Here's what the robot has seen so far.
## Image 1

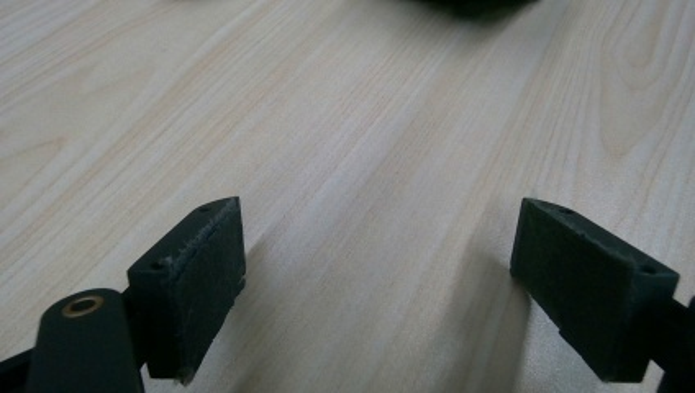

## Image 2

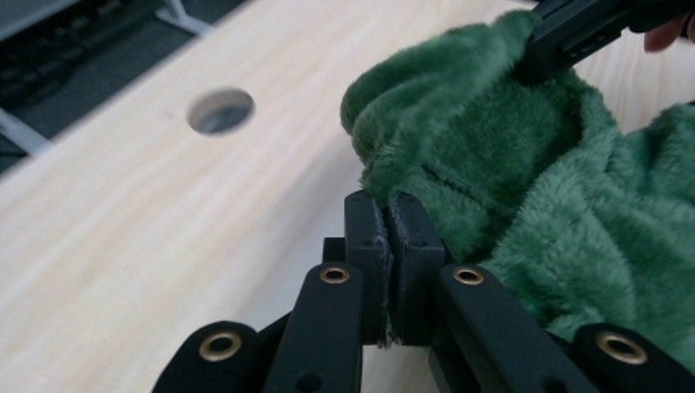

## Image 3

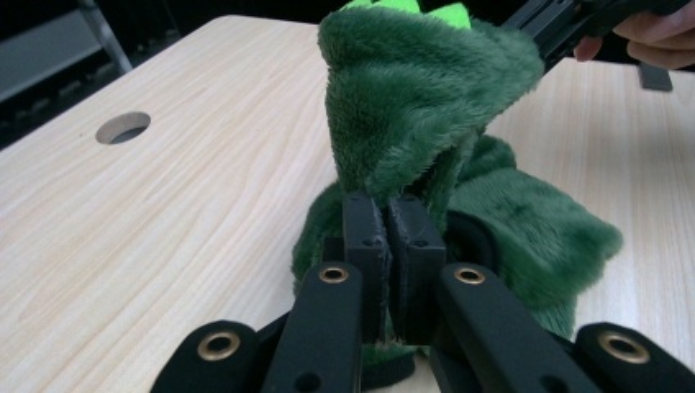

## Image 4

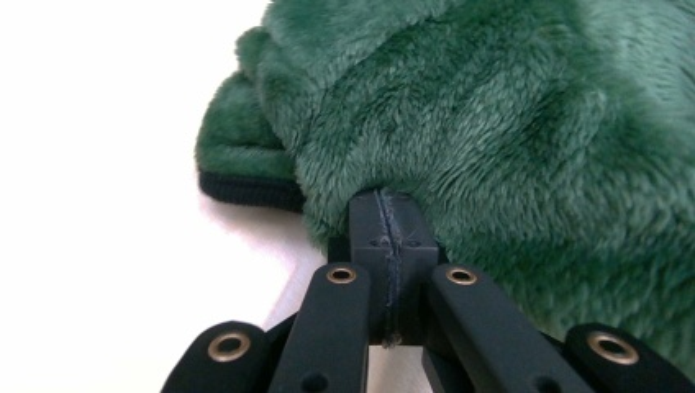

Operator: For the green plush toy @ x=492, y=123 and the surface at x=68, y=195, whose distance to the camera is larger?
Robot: the surface at x=68, y=195
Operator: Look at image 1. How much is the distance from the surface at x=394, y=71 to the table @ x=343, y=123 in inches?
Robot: 1.3 in
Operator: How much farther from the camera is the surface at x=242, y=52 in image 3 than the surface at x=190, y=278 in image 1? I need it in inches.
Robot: 13.7 in
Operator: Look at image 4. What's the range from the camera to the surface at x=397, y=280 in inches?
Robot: 3.1 in
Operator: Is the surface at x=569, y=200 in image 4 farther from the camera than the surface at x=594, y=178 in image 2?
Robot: no
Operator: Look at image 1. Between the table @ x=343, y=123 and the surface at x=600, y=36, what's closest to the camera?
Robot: the table @ x=343, y=123
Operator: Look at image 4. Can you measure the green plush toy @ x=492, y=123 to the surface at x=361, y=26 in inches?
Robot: 2.0 in
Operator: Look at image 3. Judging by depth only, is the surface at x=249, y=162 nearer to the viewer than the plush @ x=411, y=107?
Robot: no
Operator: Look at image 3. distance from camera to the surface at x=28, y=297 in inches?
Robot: 8.6 in
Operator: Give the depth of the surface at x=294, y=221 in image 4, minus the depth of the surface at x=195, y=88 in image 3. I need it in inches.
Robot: -9.6 in
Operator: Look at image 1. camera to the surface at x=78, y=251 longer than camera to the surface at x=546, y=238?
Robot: yes
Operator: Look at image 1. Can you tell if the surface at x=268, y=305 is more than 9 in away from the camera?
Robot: no
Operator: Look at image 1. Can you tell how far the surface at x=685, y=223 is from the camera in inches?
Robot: 4.4 in
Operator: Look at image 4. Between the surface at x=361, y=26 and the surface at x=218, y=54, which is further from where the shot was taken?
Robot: the surface at x=218, y=54
